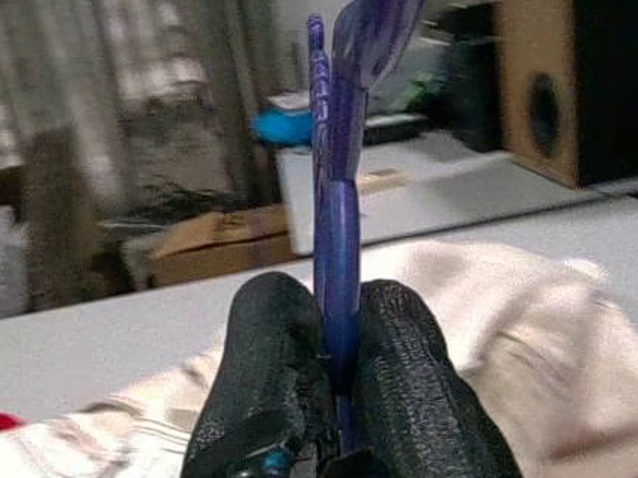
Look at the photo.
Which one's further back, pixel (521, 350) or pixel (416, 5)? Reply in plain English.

Pixel (521, 350) lies farther out.

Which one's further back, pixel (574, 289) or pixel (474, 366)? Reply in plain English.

Pixel (574, 289) lies farther out.

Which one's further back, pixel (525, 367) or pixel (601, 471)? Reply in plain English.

Pixel (601, 471) lies farther out.

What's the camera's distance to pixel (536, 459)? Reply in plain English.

Depth: 0.214 m.

